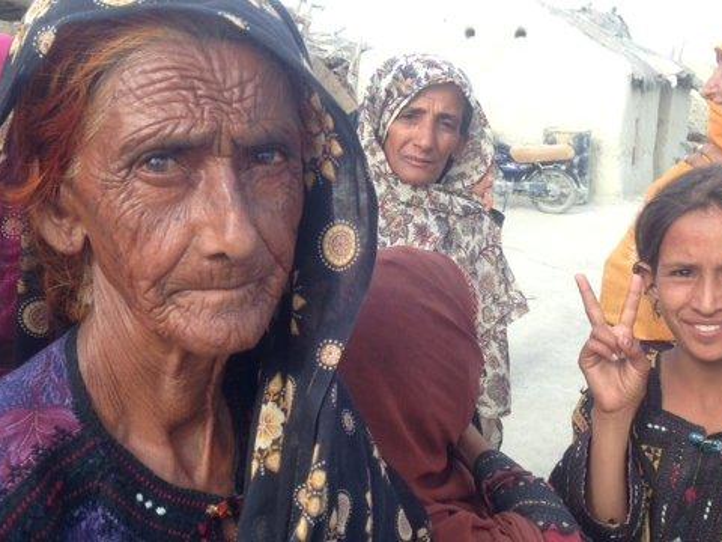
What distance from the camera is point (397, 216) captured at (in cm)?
362

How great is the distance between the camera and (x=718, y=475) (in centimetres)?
194

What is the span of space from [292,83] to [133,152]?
10.8 inches

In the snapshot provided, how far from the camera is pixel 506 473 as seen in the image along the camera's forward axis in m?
1.56

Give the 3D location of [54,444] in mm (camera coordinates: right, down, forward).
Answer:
(-437, 248, 1081)

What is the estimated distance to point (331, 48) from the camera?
54.3ft

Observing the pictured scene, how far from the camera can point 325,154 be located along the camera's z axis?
4.16 ft

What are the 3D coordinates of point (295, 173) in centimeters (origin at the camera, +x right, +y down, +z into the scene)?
(-10, -15, 120)

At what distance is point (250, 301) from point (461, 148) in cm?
291

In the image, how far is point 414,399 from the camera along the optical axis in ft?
4.65

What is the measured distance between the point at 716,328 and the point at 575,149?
16.3m

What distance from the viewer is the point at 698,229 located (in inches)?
81.7

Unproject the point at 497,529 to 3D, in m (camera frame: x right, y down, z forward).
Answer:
(0.25, 0.47, 1.37)

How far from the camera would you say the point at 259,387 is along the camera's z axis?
1.32 metres

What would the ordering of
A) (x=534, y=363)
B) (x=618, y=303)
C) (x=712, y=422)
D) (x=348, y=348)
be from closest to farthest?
(x=348, y=348) → (x=712, y=422) → (x=618, y=303) → (x=534, y=363)

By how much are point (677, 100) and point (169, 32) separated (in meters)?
23.0

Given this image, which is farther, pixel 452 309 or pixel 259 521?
pixel 452 309

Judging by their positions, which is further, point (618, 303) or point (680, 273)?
point (618, 303)

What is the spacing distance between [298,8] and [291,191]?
1752 centimetres

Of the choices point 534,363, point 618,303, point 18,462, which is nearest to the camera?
point 18,462

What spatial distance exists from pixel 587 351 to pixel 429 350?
750 millimetres

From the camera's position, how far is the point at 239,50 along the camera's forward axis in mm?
1095

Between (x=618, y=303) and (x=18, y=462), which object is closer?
(x=18, y=462)
